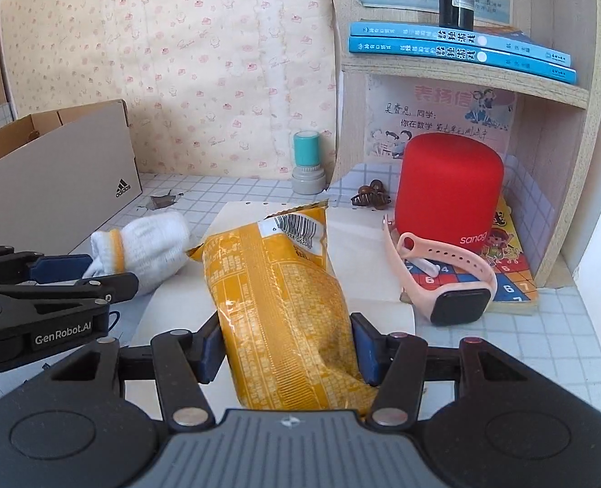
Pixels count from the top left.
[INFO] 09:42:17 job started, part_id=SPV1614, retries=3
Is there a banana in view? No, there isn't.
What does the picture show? A robot gripper holds a shiny yellow package over a tiled desk with a box, a rolled white cloth, a red cylindrical object, a pink-banded watch and a shelf of books.
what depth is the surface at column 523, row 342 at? About 184 millimeters.
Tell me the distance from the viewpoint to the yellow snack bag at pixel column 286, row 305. It's roughly 118 millimeters from the lens.
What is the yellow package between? The gripper's two black jaws.
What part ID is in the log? The part ID is SPV1614.
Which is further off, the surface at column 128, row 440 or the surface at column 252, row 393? The surface at column 252, row 393 lies farther out.
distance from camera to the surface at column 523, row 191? Its depth is about 253 millimeters.
